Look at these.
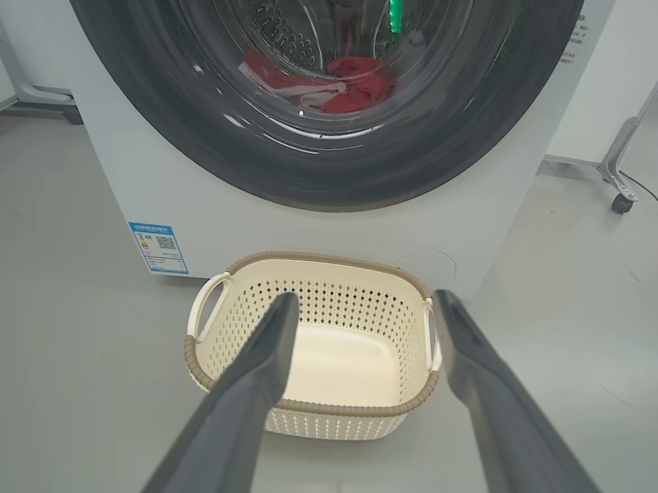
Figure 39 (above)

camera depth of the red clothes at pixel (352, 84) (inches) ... 17.8
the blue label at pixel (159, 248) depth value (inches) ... 22.8
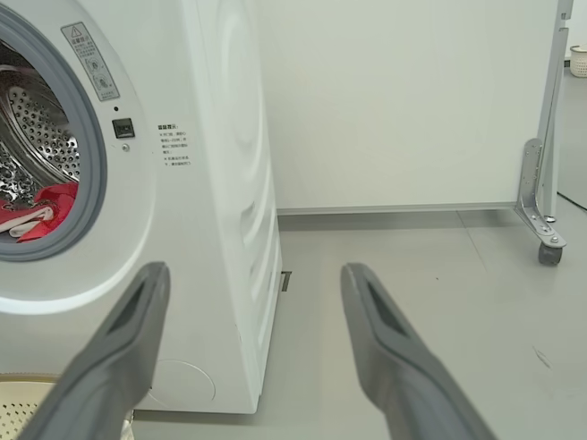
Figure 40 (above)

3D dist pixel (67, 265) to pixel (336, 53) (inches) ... 29.0
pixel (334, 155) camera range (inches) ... 44.6
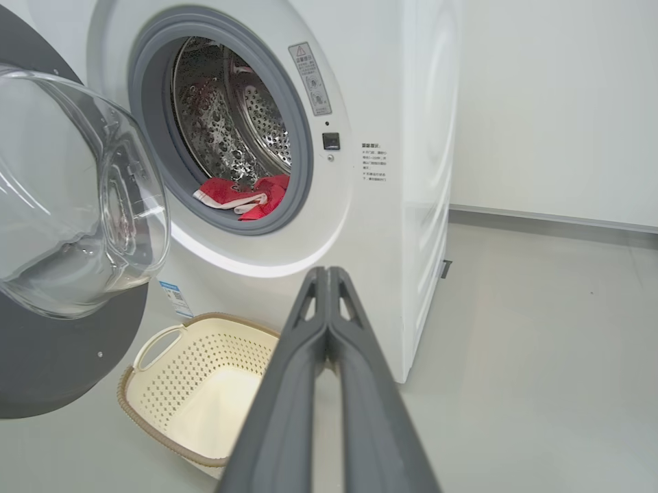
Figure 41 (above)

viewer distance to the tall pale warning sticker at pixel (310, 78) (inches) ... 16.1
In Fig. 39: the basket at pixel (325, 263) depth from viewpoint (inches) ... 20.2
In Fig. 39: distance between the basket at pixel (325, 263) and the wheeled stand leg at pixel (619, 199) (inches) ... 40.1
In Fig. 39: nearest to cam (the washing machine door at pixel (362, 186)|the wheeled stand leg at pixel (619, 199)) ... washing machine door
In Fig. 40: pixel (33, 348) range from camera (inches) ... 24.2
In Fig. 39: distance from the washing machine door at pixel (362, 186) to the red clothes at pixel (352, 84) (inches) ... 5.5
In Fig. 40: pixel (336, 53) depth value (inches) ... 40.4
